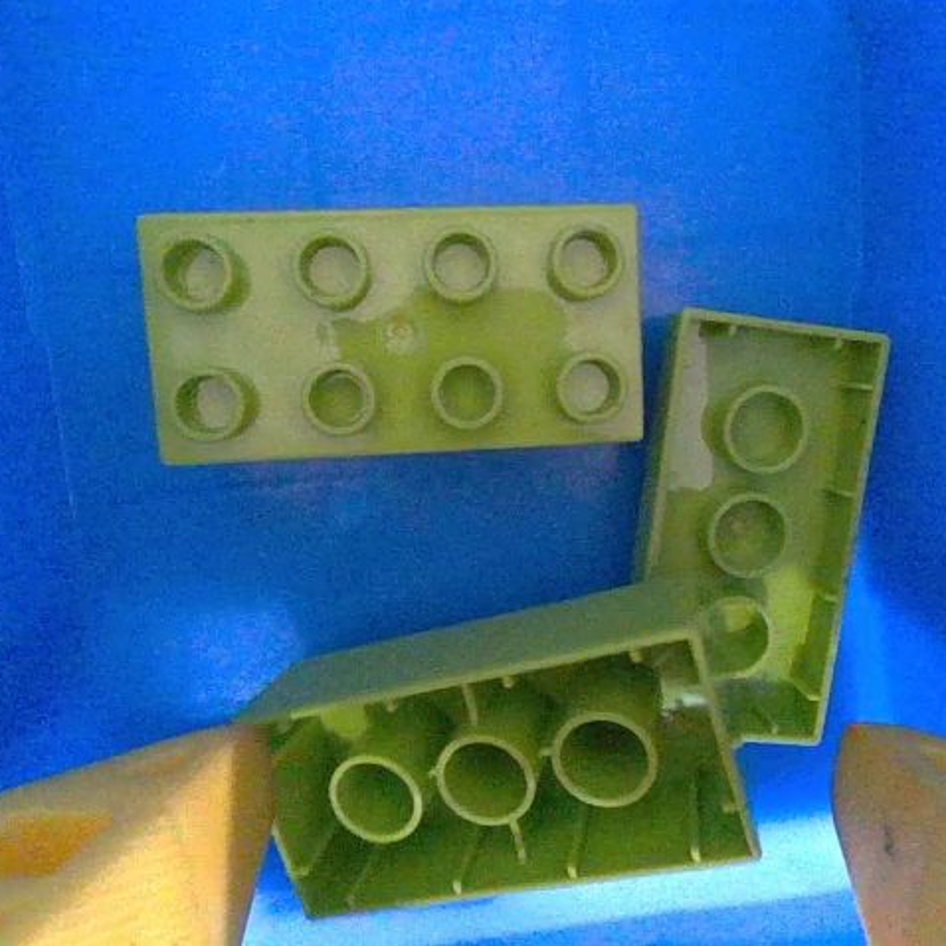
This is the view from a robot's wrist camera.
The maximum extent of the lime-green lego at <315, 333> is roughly 64 mm.
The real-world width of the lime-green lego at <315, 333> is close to 31 mm.
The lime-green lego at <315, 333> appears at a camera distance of 100 mm.
